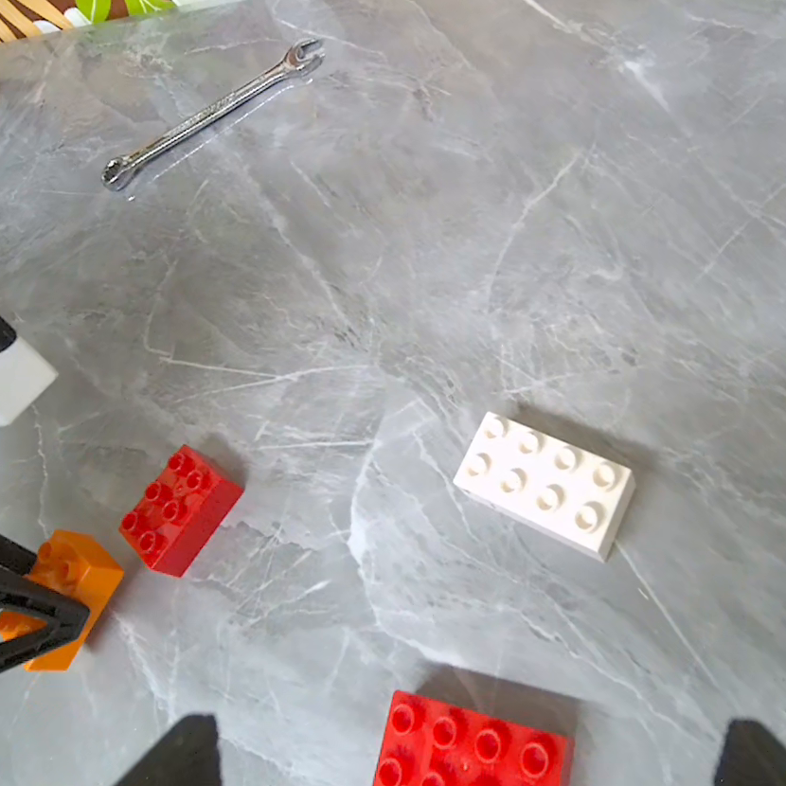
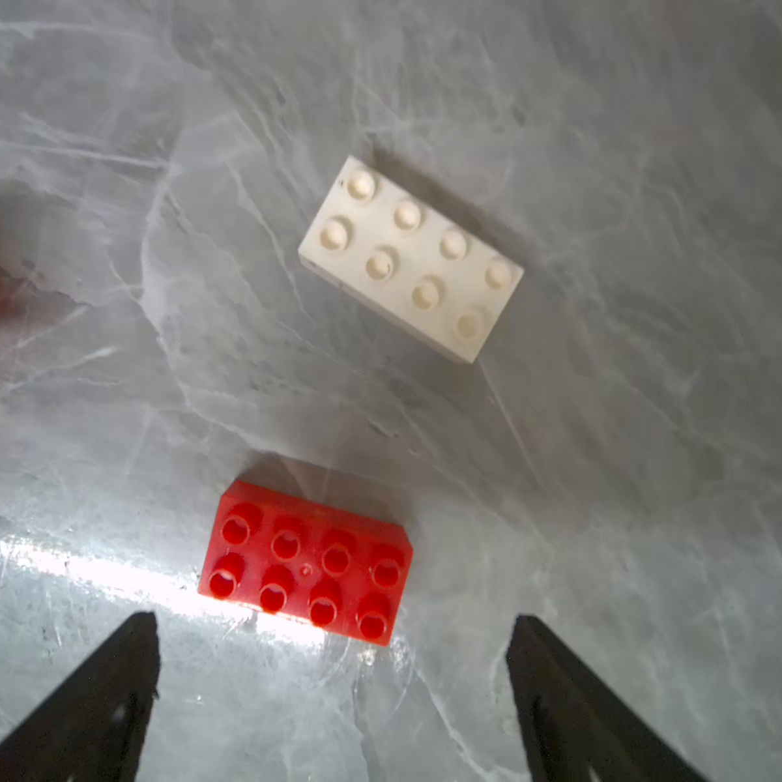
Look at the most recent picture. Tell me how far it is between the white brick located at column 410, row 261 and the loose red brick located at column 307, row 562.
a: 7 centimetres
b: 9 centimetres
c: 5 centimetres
b
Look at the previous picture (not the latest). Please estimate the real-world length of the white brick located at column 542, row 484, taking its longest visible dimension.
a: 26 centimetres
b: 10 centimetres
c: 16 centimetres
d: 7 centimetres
d
